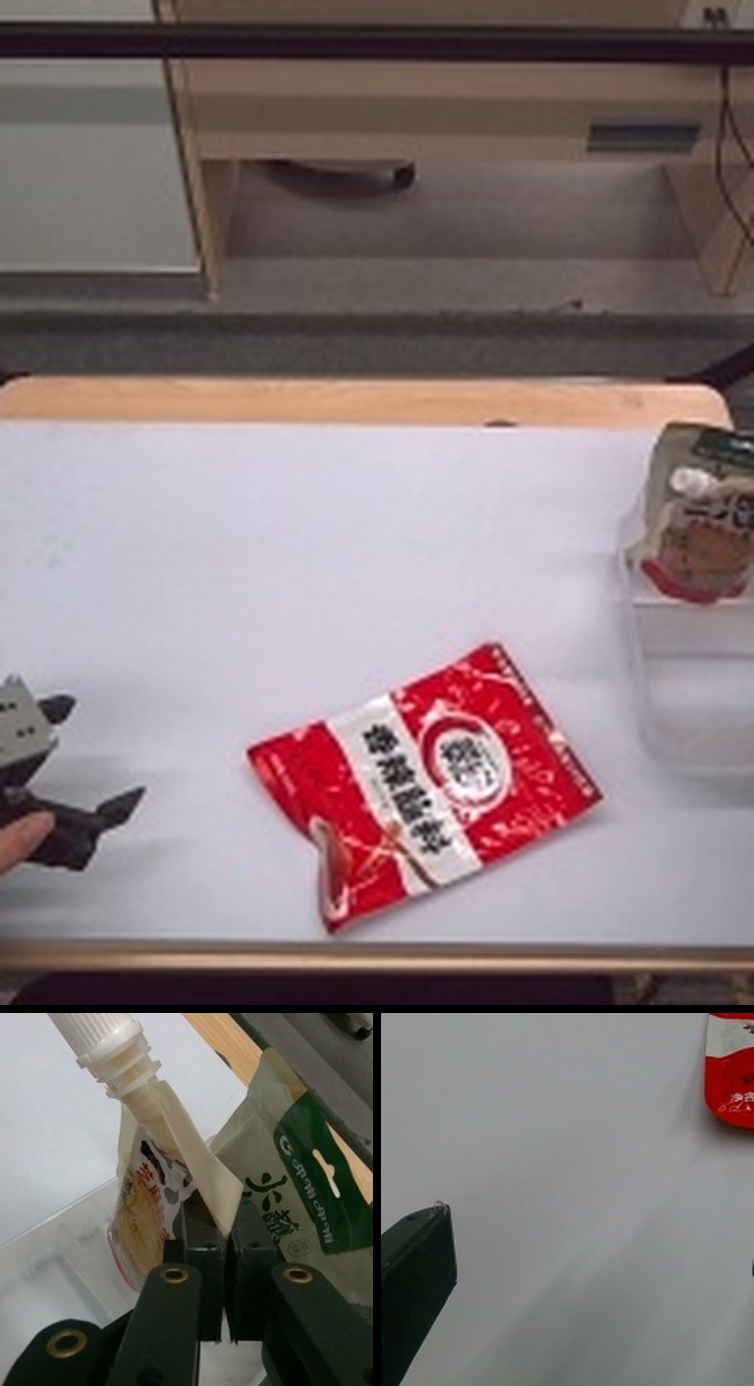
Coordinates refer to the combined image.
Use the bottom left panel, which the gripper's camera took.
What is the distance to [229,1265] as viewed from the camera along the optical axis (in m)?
0.086

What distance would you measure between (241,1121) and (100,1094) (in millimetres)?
166

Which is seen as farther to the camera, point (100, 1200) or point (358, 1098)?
point (358, 1098)

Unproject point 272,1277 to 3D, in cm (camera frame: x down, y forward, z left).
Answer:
(1.6, 7.1, -1.8)

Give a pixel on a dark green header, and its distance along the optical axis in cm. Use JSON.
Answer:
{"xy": [308, 1195], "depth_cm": 18.0}

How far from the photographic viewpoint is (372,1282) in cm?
15.2

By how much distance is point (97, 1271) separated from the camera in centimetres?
25.6

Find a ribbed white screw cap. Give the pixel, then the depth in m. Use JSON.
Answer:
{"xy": [105, 1035], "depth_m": 0.079}

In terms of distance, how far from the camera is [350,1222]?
152 mm

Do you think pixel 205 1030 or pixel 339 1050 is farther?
pixel 339 1050

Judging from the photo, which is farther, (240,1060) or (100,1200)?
(240,1060)

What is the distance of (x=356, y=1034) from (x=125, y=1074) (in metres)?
1.869

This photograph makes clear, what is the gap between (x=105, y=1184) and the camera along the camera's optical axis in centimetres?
28.2

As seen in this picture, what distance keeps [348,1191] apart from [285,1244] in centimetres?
6.6

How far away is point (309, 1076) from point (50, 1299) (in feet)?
4.671

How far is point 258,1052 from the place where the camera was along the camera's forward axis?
0.440 metres

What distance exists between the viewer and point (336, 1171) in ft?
0.482

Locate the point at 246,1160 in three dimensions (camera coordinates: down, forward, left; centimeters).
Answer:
(-2.4, 20.8, -3.7)

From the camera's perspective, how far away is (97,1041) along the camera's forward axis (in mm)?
80
